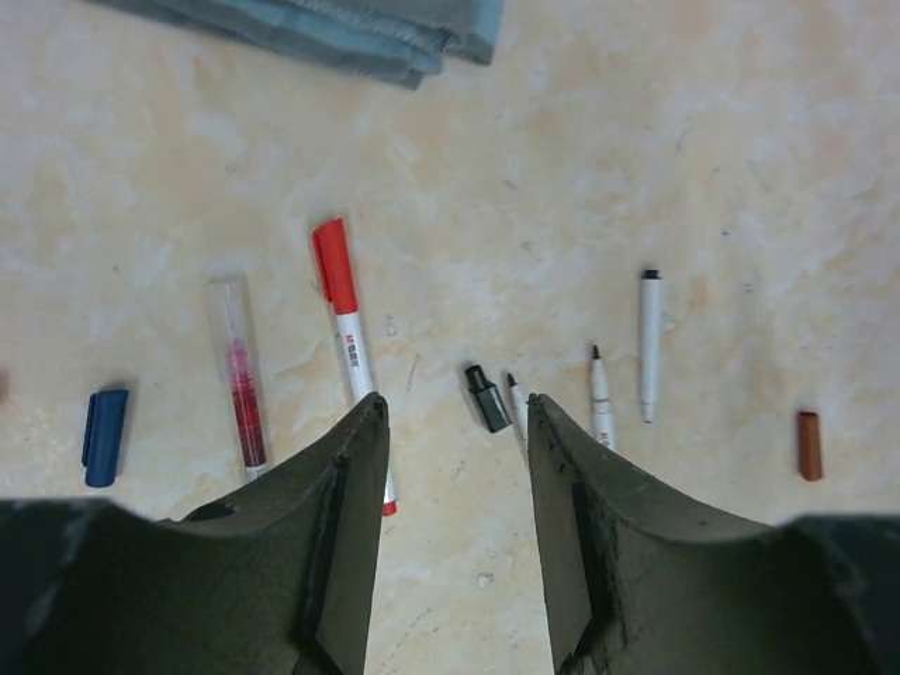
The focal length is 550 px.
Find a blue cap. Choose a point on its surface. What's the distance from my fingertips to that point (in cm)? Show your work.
Where the fingertips would meet: at (460, 409), depth ≈ 14.9 cm
Blue cap: at (103, 435), depth ≈ 22.6 cm
Forward = object depth - fingertip depth = 22.6 - 14.9 = 7.7 cm
Right of the fingertips ≈ -14.8 cm
Down from the fingertips ≈ 2.1 cm
Distance = √(forward² + right² + down²) = √(7.7² + (-14.8)² + 2.1²) = 16.8 cm
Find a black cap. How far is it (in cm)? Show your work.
Pixel: (485, 400)
Edge pixels: (470, 366), (501, 427)
Apparent size = √((501 - 470)² + (427 - 366)²) = 68 px
True size ≈ 3.4 cm
Depth = focal length × true size / apparent size = 550 × 3.4 / 68 = 27.5 cm
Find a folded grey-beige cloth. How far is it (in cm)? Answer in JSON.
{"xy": [353, 34], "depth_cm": 22.8}
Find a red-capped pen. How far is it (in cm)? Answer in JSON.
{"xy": [345, 352], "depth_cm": 25.1}
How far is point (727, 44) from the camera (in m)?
0.297
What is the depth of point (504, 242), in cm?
27.4
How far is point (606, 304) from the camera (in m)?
0.294
